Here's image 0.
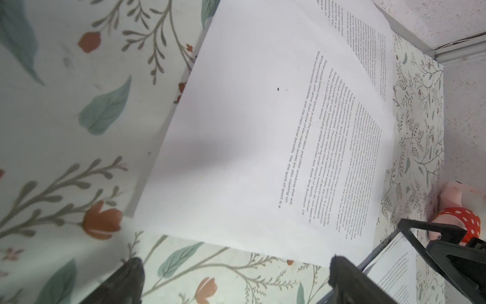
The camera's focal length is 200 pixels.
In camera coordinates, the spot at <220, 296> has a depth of 13.3 cm.
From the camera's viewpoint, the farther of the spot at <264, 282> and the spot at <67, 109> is the spot at <264, 282>.
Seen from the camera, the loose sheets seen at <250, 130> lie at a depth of 14.6 cm.
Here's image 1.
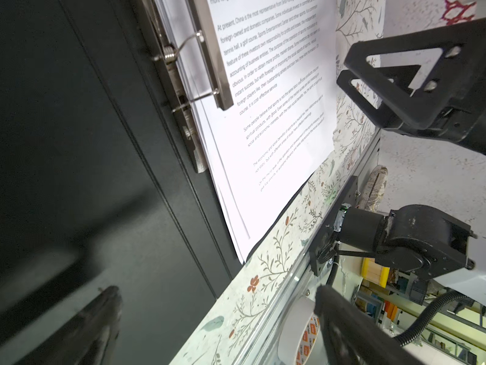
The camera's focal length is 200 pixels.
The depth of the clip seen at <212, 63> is 10.1 cm.
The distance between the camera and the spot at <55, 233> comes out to 8.1 cm.
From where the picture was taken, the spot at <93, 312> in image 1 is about 6.8 cm away.
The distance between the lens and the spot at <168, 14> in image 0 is 11.3 cm.
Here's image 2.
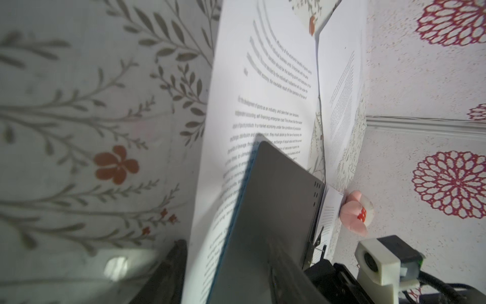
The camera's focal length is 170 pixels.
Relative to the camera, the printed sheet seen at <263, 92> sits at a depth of 12.2 cm.
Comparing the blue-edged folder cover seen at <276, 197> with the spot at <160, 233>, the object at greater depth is the blue-edged folder cover seen at <276, 197>.
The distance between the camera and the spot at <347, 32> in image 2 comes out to 24.4 cm.
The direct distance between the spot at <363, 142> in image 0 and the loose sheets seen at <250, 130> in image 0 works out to 17.9 cm.
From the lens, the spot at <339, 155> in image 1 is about 36.1 cm away.
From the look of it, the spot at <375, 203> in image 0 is 27.5 cm from the camera.
